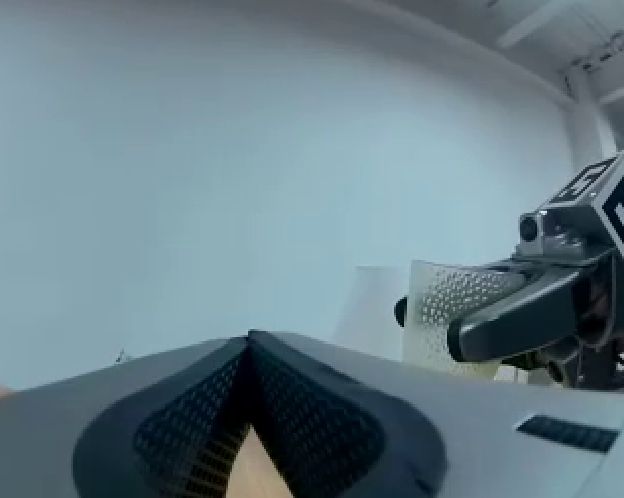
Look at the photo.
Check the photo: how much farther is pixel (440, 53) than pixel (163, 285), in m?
Looks like 0.51 m.

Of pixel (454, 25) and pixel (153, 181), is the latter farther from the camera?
no

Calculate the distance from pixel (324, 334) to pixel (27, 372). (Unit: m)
Best guess: 1.17 m.

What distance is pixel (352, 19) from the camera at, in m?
1.34 m, roughly.

